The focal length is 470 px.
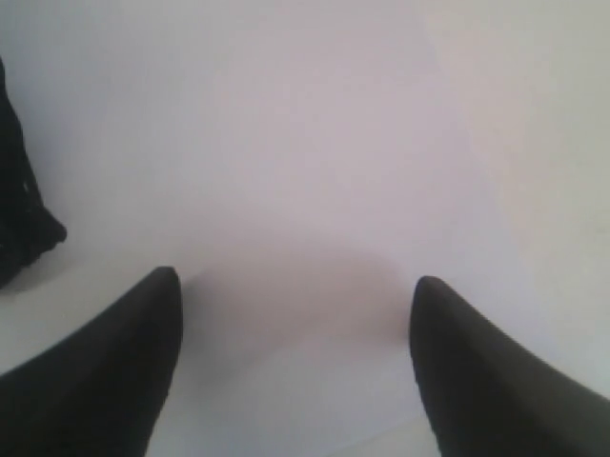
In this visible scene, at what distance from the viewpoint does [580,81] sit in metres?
0.141

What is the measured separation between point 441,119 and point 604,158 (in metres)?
0.048

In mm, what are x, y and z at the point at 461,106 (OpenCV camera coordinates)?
(47, -30, 139)

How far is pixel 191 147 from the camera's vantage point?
135 mm

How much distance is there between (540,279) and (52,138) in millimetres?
143

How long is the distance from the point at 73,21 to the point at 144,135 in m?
0.041

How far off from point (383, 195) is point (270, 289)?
0.042 meters

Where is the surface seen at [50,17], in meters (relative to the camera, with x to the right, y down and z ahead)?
(-0.074, -0.056, 0.139)

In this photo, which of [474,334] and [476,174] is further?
[476,174]

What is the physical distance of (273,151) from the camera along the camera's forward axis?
0.136m

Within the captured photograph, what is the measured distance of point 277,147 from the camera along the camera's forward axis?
5.35 inches

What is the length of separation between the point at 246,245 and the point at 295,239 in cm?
1.4

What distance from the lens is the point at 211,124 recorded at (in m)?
0.136

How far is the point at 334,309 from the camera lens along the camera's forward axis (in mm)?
130

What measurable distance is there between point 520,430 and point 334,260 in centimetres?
6.9

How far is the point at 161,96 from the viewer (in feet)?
0.448

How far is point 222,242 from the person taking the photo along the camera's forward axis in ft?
0.432

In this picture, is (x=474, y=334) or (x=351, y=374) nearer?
(x=474, y=334)

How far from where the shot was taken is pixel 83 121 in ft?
0.444

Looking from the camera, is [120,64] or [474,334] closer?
[474,334]

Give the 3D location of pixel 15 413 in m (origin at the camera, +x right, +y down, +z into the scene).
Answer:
(-0.037, 0.026, 0.061)
